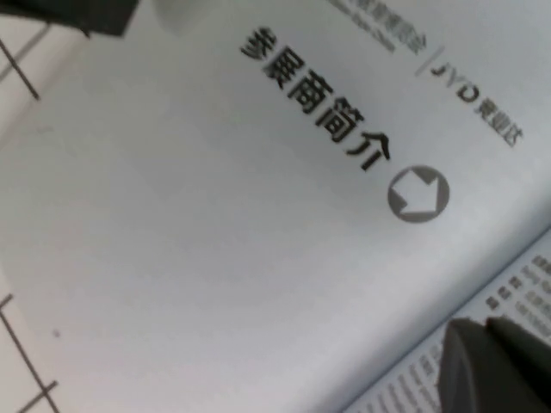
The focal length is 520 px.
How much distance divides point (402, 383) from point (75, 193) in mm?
174

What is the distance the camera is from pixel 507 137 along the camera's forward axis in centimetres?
19.8

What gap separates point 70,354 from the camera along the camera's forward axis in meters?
0.25

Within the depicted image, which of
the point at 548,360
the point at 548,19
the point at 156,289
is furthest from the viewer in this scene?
the point at 156,289

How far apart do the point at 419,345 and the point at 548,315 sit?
0.05 meters

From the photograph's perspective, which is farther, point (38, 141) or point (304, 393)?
point (38, 141)

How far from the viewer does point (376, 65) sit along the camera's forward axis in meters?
0.22

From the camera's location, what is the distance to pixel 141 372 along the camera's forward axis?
237mm

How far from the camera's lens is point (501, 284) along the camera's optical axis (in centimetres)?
18.1

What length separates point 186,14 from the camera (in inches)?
9.85

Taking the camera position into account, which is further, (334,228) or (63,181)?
(63,181)

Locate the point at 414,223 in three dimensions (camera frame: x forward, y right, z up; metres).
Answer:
(0.205, 0.055, -0.002)

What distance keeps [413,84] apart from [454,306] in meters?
0.09

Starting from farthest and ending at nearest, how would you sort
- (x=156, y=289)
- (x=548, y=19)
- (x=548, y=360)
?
(x=156, y=289)
(x=548, y=19)
(x=548, y=360)

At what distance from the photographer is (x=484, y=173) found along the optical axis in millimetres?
199

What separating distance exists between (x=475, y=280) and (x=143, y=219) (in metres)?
0.15

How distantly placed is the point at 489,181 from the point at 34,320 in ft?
0.71

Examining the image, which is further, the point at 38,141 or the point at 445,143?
the point at 38,141

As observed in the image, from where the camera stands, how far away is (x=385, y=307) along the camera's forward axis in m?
0.20

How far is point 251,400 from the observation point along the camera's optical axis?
219 mm

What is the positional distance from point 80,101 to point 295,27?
113mm

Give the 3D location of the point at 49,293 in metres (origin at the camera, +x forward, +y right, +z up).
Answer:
(0.257, -0.110, -0.037)

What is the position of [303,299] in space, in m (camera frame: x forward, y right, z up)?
(0.216, 0.012, -0.034)
